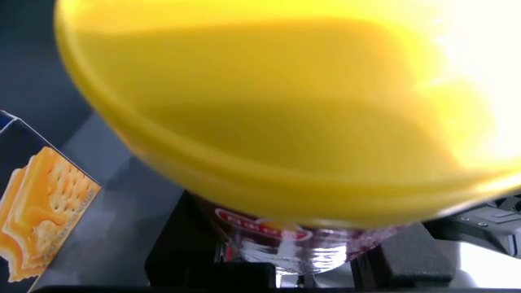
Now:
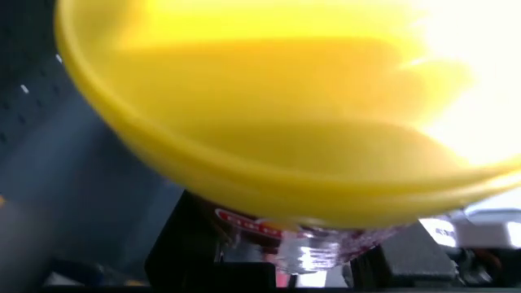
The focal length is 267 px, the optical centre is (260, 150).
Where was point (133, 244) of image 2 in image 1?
[78, 140]
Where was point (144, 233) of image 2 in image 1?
[91, 132]
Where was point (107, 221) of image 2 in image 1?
[52, 117]
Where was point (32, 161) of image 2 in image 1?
out of view
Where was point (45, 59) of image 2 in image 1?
out of view
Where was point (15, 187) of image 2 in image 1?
out of view
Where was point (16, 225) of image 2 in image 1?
out of view
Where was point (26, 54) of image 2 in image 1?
out of view
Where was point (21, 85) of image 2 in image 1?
out of view
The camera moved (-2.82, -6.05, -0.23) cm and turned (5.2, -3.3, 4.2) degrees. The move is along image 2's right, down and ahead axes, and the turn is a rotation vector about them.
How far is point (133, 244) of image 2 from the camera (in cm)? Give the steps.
In image 1: (78, 140)
Lens distortion: small
Without the rotation = (78, 140) rotated by (-5.2, 3.3, -4.2) degrees = (100, 177)
Shift in y = 177 - 244 = -67 px
Pixels from centre = 177 - 150 = 27 px
Depth = (focal length * move down - pixels from centre * move ahead) / shift = (267 * (-6.05) - 27 * (-0.23)) / (-67) = (-1615.35 - (-6.21)) / (-67) = -1609.14 / (-67) = 24.0 cm
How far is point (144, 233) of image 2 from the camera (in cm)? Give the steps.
In image 1: (91, 132)
Lens distortion: small
Without the rotation = (91, 132) rotated by (-5.2, 3.3, -4.2) degrees = (112, 168)
Shift in y = 168 - 233 = -65 px
Pixels from centre = 168 - 150 = 18 px
Depth = (focal length * move down - pixels from centre * move ahead) / shift = (267 * (-6.05) - 18 * (-0.23)) / (-65) = (-1615.35 - (-4.14)) / (-65) = -1611.21 / (-65) = 24.8 cm
